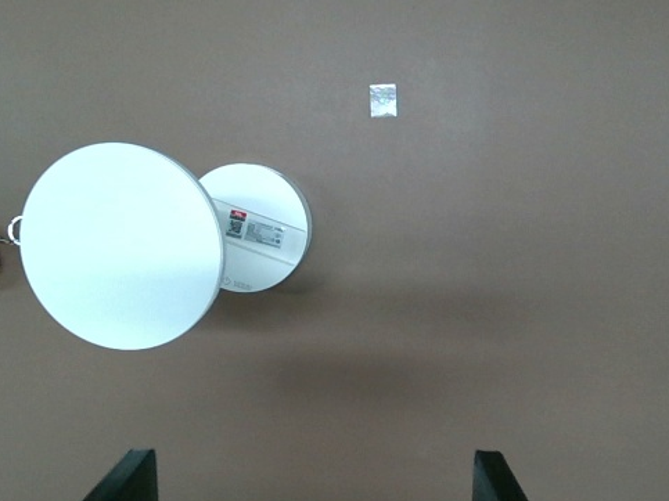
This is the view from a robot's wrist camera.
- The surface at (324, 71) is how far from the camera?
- 0.498 meters
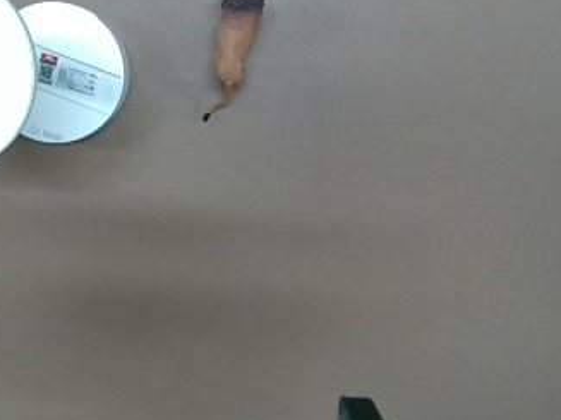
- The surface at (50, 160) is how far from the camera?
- 0.571 meters
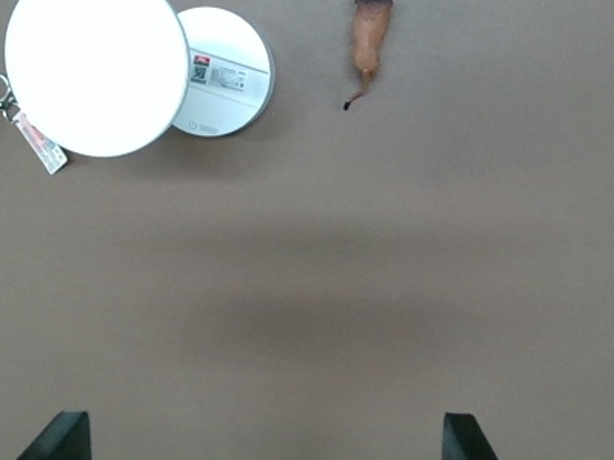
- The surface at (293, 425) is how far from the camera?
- 0.657 meters
